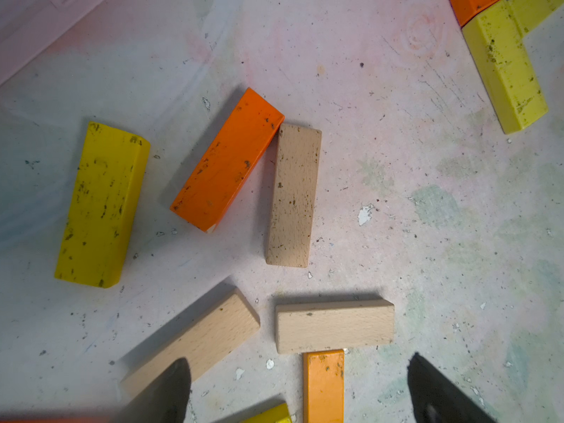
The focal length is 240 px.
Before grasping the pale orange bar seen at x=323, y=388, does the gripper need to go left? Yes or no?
no
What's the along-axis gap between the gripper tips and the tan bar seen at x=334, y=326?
6.0 cm
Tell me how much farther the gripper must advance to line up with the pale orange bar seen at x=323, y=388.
4.3 cm
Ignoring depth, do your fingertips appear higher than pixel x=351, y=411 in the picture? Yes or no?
yes
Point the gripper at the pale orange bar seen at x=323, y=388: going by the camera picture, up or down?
down
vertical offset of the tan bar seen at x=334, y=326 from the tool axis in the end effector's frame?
down 5.0 cm
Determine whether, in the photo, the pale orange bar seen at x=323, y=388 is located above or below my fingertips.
below
